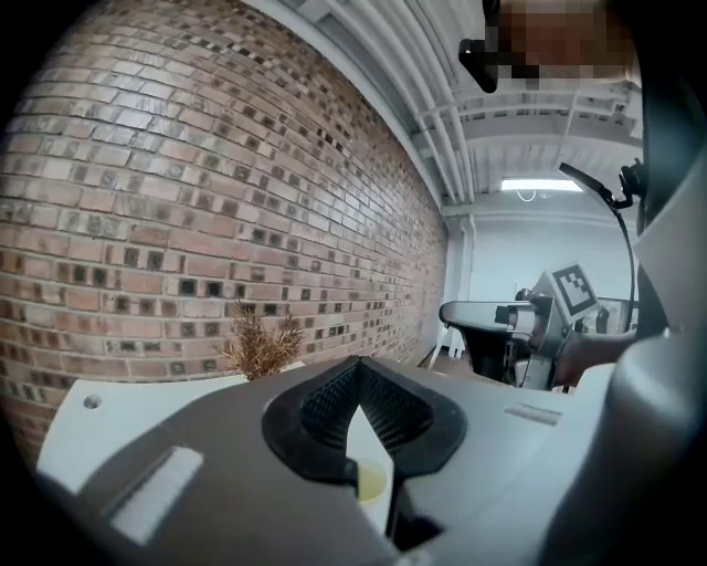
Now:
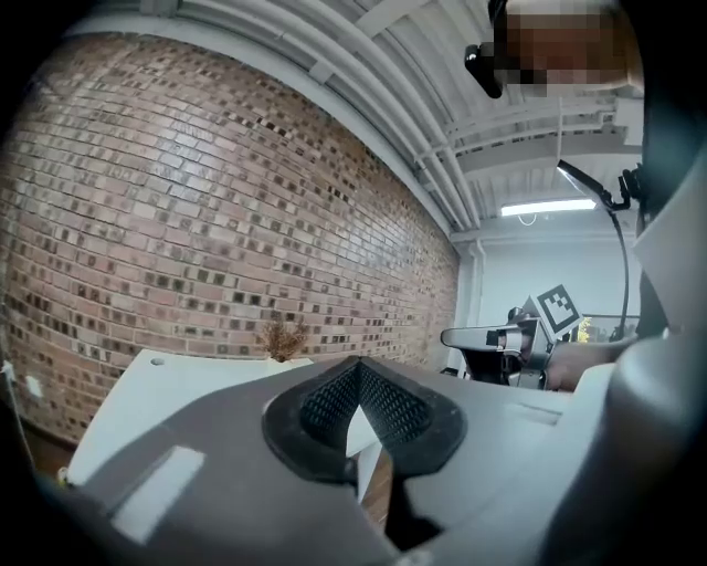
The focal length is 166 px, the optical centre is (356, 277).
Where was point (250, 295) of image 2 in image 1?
[205, 282]
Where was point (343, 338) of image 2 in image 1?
[341, 329]
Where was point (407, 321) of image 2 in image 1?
[405, 300]
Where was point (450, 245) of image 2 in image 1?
[441, 219]
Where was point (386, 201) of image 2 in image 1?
[384, 160]
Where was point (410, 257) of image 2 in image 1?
[408, 228]
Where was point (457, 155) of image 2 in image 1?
[460, 118]
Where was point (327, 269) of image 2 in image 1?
[318, 238]
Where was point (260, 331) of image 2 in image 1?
[227, 335]
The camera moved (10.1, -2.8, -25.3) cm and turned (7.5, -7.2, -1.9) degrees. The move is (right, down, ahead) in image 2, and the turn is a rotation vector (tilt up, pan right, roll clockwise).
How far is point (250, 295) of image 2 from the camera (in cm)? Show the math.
Match in image 1: (205, 282)
Lens distortion: too large to triangulate
Depth by eye ~ 67.2 cm
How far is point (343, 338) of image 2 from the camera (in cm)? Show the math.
Match in image 1: (341, 329)
Lens distortion: small
Corrected for the turn = (341, 329) rotated by (-7.5, 7.2, 1.9) degrees = (360, 354)
Disparity in x = 360 - 343 = 17 px
Pixels from centre = 360 - 356 = 4 px
Depth = (focal length * move right - pixels from centre * move ahead) / disparity = (166 * 10.1 - 4 * (-25.3)) / 17 = (1676.6 - (-101.2)) / 17 = 1777.8 / 17 = 104.6 cm
